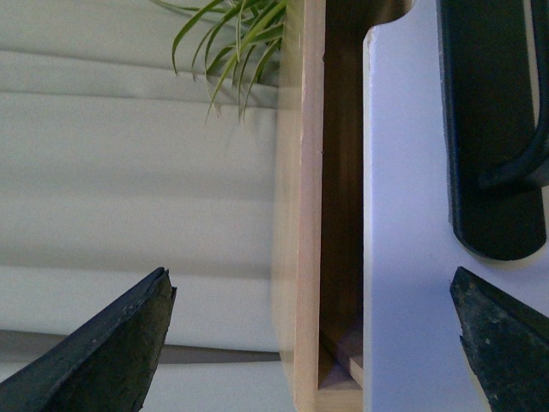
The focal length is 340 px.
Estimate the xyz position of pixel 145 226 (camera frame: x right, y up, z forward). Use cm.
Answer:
(-17.4, -2.1, 46.1)

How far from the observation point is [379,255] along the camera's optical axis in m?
0.101

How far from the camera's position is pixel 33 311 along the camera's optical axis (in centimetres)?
40.8

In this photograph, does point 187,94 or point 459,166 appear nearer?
point 459,166

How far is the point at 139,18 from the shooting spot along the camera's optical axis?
1.530 feet

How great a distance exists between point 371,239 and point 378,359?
34mm

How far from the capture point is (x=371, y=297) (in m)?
0.100

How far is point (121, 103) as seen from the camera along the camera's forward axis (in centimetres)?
44.5

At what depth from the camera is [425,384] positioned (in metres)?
0.097

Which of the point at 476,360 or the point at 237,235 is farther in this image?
the point at 237,235

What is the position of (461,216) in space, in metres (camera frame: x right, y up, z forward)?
(0.054, -0.002, 0.098)

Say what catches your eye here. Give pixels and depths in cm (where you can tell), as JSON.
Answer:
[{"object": "long black bar handle", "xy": [541, 142]}, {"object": "drawer", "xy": [403, 223], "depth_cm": 10.3}]

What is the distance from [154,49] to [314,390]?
464mm

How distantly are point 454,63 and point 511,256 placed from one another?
0.200 feet

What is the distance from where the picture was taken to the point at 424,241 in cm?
10.2

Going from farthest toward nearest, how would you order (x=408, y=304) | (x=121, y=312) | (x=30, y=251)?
1. (x=30, y=251)
2. (x=408, y=304)
3. (x=121, y=312)

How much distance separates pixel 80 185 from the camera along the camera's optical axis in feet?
1.487

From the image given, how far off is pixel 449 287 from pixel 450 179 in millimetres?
32
